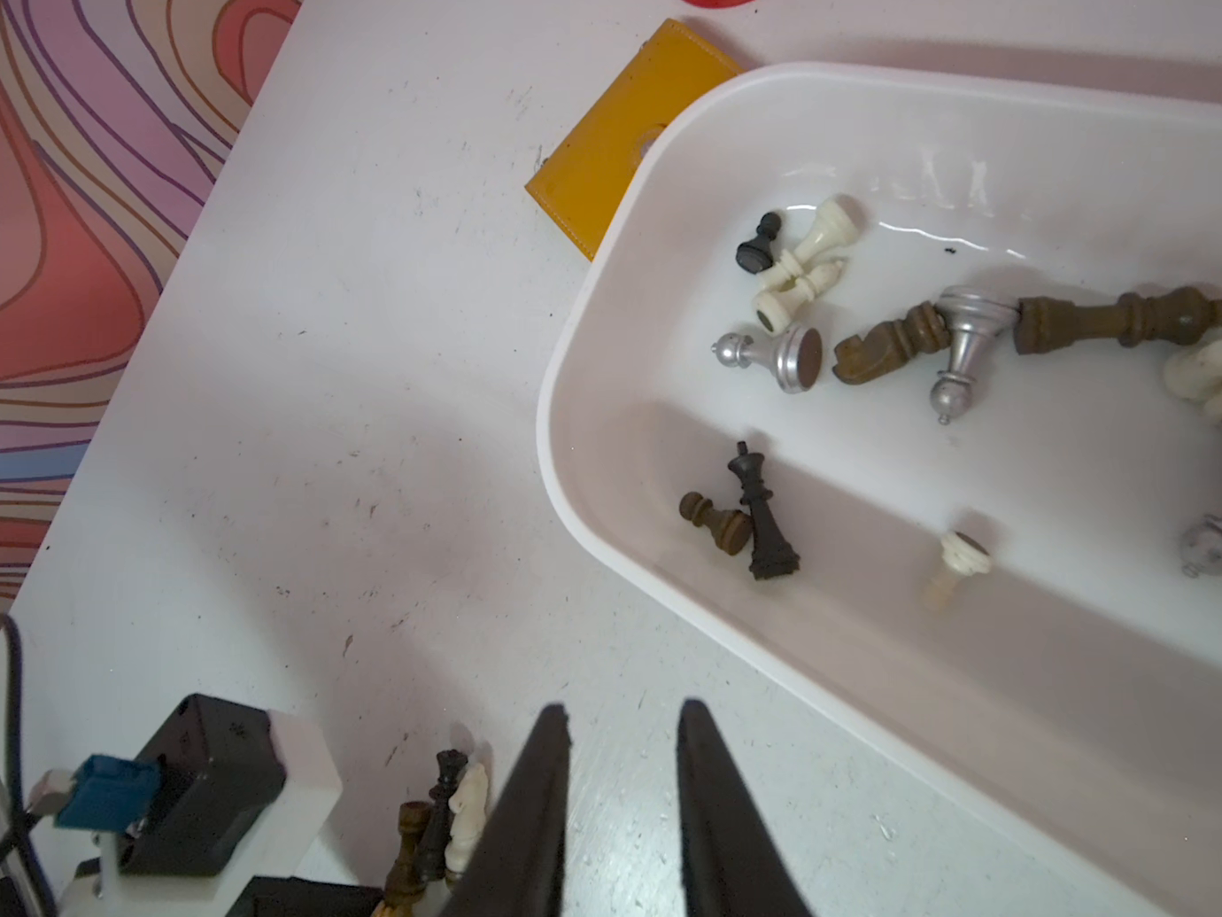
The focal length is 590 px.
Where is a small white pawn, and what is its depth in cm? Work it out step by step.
Location: (776, 308)
Edge pixels: (760, 322), (827, 261)
Size in the image = √((827 − 760)² + (322 − 261)²) = 91 px
Actual size ≈ 3.5 cm
Depth = focal length × actual size ÷ size in the image = 590 × 3.5 ÷ 91 = 22.7 cm
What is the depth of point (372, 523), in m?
0.320
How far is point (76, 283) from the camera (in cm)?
48.2
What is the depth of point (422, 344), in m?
0.337
